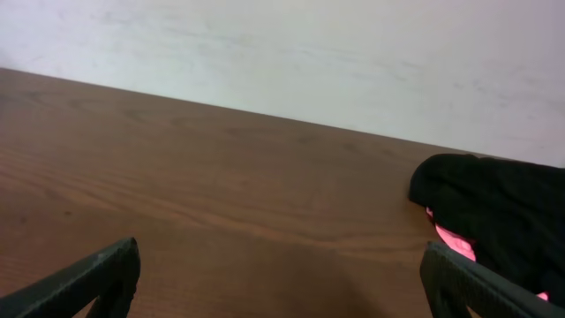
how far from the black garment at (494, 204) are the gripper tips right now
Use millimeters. approx. 389 mm
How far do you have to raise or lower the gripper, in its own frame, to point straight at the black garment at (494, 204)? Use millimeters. 135 mm down
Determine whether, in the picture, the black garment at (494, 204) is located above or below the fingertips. above
